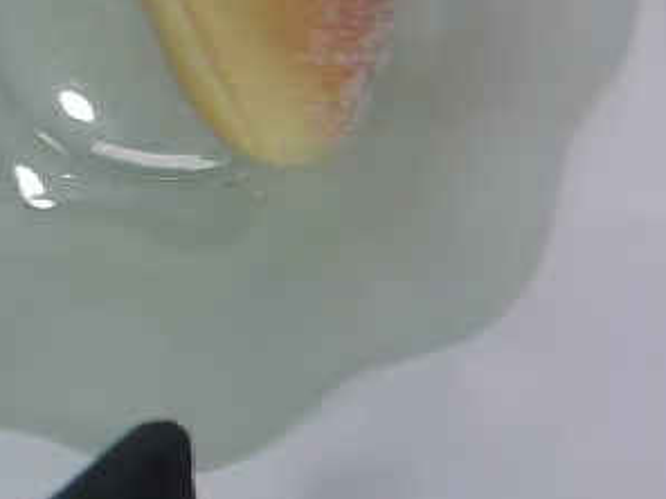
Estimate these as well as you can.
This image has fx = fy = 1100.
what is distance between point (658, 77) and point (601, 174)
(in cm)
3.1 cm.
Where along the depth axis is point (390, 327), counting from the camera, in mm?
288 mm.
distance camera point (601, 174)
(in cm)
29.9 cm.
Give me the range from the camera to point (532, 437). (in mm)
303 mm.
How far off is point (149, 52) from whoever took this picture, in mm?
290 mm.
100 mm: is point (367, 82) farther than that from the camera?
Yes.
